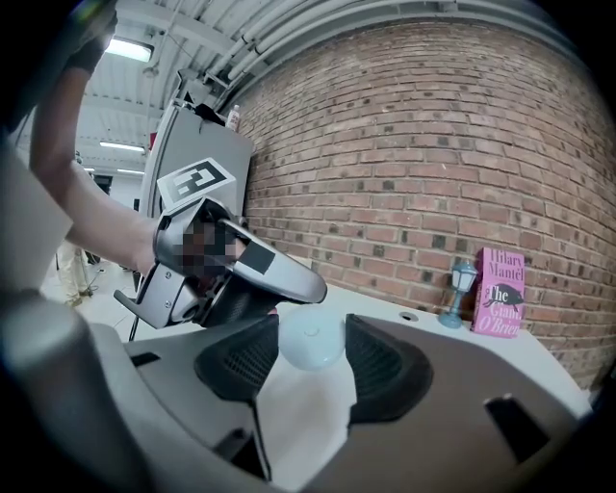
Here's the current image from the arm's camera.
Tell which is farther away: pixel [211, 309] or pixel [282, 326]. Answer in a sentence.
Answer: I'd go with pixel [211, 309].
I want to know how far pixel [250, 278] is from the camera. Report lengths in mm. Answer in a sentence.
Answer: That's 92mm.
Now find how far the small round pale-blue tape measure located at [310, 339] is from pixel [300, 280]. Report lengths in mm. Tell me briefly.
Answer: About 41mm apart.
